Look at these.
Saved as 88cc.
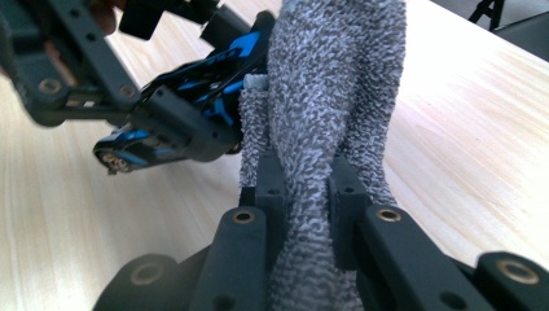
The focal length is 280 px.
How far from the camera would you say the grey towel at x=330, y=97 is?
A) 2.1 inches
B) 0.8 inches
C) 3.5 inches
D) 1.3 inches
C
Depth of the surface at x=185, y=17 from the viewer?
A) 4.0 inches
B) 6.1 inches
B
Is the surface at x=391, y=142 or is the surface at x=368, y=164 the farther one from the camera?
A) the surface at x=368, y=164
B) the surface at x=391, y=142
B
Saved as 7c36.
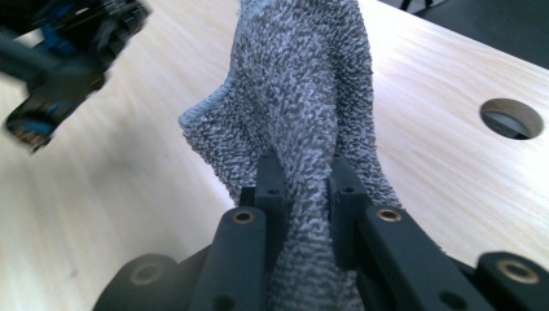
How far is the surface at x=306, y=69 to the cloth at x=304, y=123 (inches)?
0.7 inches
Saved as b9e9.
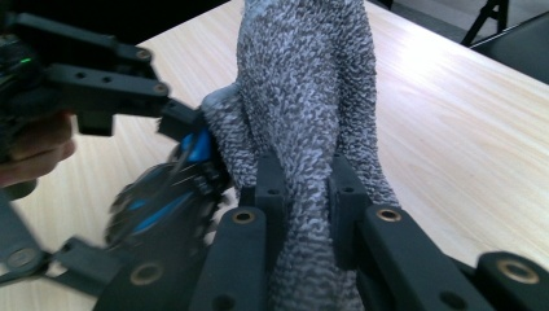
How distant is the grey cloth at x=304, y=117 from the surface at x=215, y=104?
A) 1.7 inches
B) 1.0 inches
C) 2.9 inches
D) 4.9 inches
A
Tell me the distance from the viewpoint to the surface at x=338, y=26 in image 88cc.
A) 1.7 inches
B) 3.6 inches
B
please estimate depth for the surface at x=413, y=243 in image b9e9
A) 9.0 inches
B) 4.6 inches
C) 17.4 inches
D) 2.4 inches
D
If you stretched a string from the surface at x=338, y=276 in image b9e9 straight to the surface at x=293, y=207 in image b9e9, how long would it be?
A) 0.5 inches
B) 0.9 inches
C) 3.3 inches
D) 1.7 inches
B
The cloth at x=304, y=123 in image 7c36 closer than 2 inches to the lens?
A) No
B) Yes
A
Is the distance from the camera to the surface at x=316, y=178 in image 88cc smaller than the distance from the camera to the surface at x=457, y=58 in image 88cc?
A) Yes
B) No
A
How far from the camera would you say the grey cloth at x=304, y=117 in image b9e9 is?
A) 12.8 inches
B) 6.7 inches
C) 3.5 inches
C
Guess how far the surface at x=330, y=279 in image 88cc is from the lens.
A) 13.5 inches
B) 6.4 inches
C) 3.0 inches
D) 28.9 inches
C
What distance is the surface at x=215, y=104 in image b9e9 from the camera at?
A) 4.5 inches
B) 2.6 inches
A
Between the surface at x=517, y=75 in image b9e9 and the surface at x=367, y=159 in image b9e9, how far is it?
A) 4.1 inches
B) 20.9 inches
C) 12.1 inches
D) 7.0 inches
C
